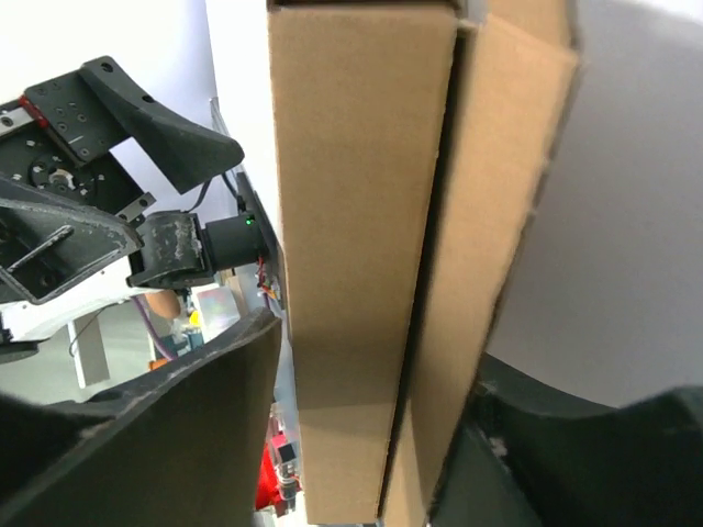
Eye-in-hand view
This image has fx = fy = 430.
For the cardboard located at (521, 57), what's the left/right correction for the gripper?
right: 2.2 centimetres
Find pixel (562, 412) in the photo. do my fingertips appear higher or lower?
higher
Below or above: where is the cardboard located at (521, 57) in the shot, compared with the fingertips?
above
